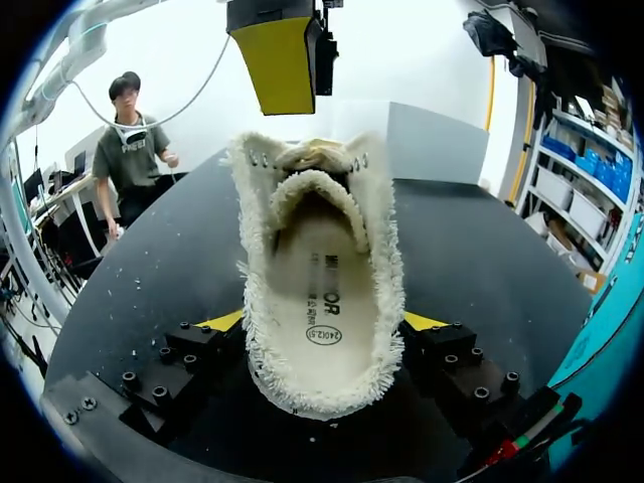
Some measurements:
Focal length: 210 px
At what distance from the camera does pixel column 306, row 156 appear? Report lengths in metres. Digits only. Answer: 0.160
Determine the distance from pixel column 465, row 105 to the shoe at pixel column 320, row 292. Report lengths in metres. Digits only. Answer: 2.189
Say the depth of the shoe at pixel column 320, row 292. Report lengths in metres. Digits only. Answer: 0.120
Relative to the camera, is pixel column 285, row 188 nearer than pixel column 465, row 105? (Y/N) Answer: Y
Figure out the depth difference between pixel column 400, row 90 and the closer pixel column 394, row 389
Report lengths in metres. Digits only. Answer: 1.184
